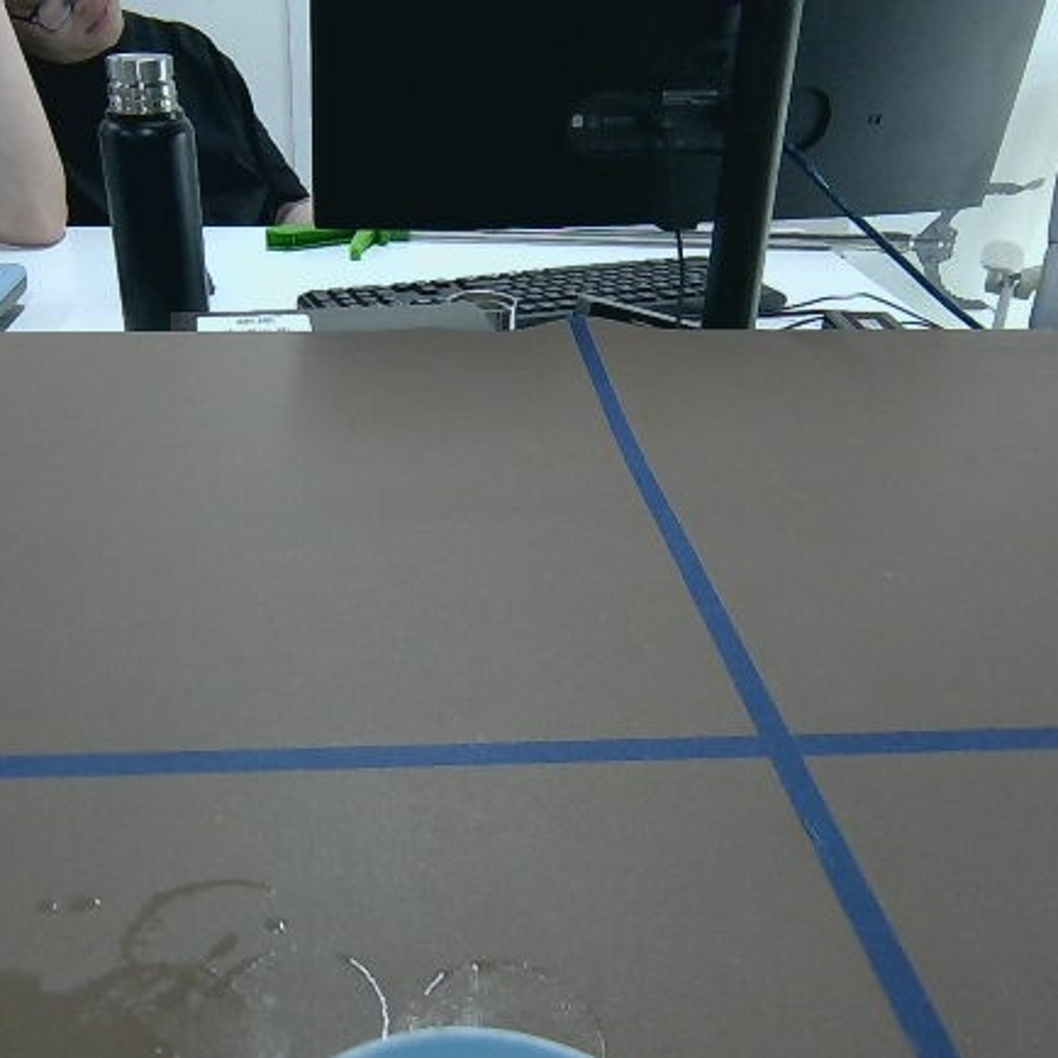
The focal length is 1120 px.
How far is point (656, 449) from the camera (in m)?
0.541
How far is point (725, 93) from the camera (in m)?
0.756
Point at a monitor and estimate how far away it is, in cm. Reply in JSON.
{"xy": [464, 110], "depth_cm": 73.1}
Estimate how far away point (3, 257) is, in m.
1.178
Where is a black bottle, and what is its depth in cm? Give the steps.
Location: (145, 135)
Edges: (108, 196), (198, 186)
Size in pixels = √((198 - 108)² + (196 - 186)²) = 91 px
Physical size ≈ 6.8 cm
Distance = focal length · physical size / size in pixels = 1120 · 6.8 / 91 = 83.7 cm
